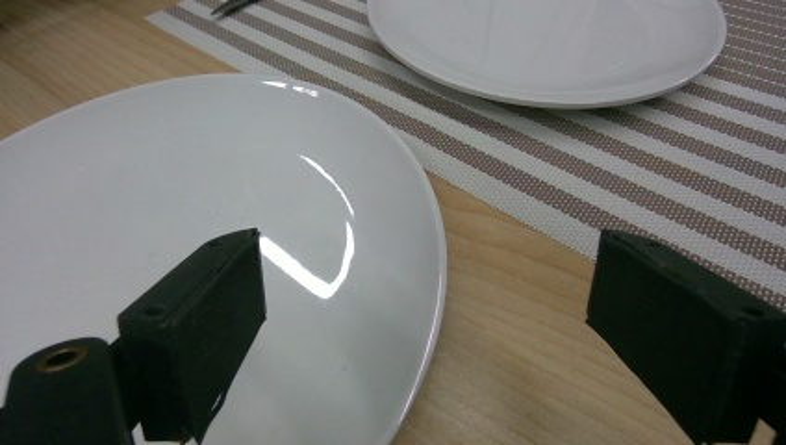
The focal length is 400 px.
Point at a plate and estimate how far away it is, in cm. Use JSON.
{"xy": [558, 52], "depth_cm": 22.9}
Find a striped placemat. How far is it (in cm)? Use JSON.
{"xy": [662, 169], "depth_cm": 18.0}
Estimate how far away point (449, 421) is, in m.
0.124
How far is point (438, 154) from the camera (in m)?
0.191
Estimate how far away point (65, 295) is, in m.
0.148
